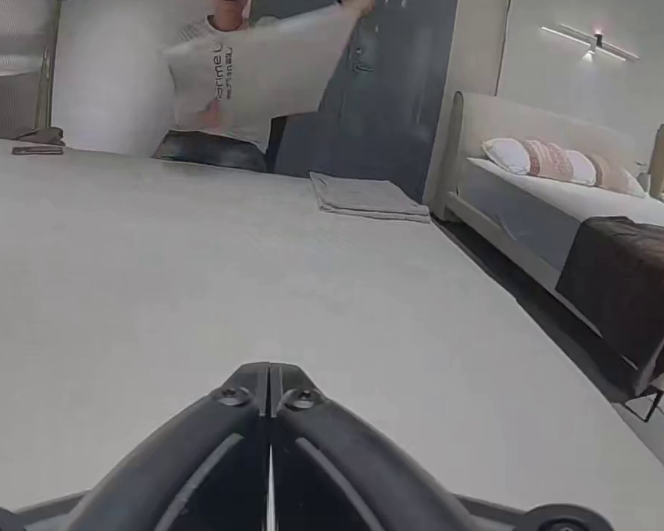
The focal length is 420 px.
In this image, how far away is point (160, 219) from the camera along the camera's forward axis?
76.7 centimetres

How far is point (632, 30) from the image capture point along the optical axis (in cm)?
274.7

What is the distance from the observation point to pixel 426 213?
3.491 feet

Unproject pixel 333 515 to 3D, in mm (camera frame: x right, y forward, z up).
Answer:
(2, 74, -49)

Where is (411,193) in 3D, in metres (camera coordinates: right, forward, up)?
(0.601, 3.089, 0.524)

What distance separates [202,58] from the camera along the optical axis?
3.481 feet

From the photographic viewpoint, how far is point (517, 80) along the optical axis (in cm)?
279.0

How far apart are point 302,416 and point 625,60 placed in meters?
4.195

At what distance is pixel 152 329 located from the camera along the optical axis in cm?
46.7

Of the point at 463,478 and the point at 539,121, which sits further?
the point at 539,121

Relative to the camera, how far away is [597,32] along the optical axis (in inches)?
106.72

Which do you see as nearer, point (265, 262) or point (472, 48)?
point (265, 262)

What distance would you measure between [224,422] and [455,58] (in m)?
3.135

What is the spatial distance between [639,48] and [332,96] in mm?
2931

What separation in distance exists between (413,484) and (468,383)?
46.3 centimetres

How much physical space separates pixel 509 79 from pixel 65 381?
3265mm

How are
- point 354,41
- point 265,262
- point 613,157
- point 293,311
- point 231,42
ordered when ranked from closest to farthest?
point 293,311, point 265,262, point 231,42, point 354,41, point 613,157

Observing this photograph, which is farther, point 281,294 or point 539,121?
point 539,121

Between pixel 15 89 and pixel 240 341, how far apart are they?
245.7cm

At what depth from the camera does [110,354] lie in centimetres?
40.5

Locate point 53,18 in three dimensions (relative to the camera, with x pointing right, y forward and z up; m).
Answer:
(-1.837, 2.015, 1.575)

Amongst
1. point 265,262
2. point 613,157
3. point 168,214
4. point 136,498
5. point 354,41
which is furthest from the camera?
point 613,157

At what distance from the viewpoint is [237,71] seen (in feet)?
3.668
